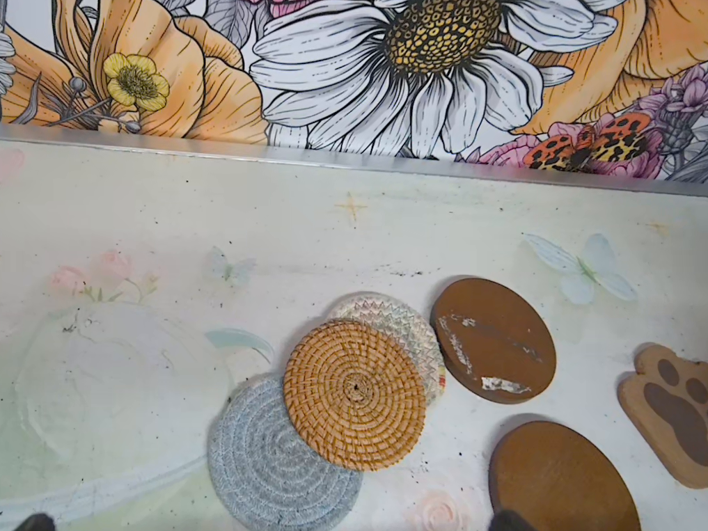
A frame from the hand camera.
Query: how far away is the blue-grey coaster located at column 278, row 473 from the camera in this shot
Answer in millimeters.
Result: Roughly 313 mm.
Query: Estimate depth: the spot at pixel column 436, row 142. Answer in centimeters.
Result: I'd estimate 57 cm.
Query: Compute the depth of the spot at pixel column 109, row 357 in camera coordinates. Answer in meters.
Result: 0.32 m, roughly.
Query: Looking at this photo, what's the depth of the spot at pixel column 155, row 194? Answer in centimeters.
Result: Close to 41 cm.
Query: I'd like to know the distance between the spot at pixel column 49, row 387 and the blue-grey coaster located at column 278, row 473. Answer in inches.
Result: The distance is about 7 in.
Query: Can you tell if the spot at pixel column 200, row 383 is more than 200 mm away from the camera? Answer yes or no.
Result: yes
